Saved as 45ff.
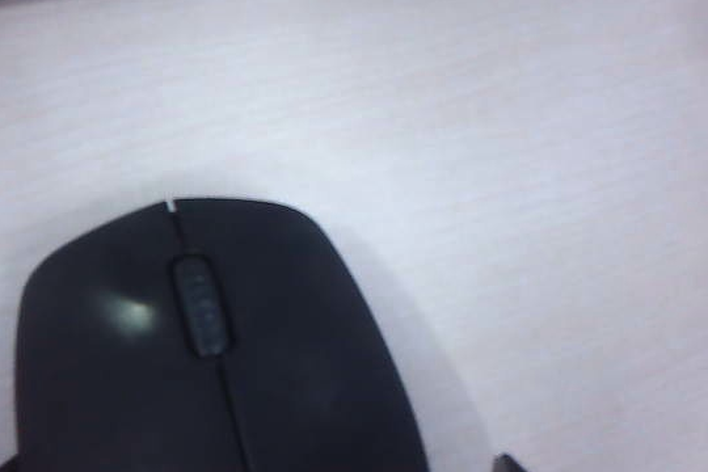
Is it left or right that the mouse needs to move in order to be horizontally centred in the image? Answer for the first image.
right
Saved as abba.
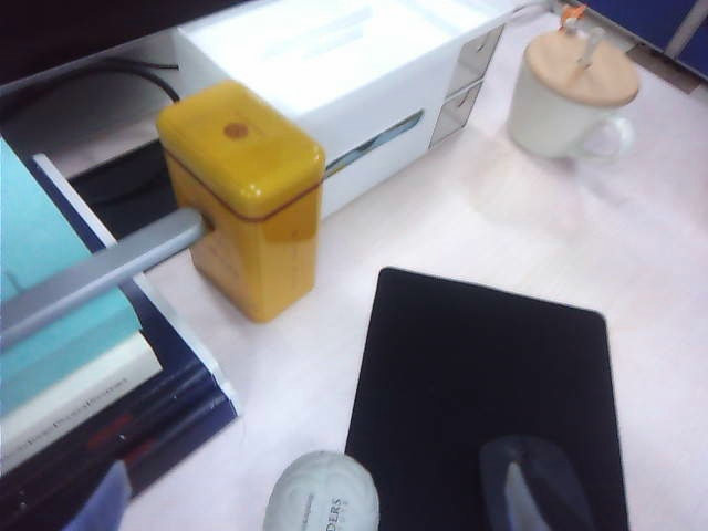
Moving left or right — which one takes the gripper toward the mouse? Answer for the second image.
right
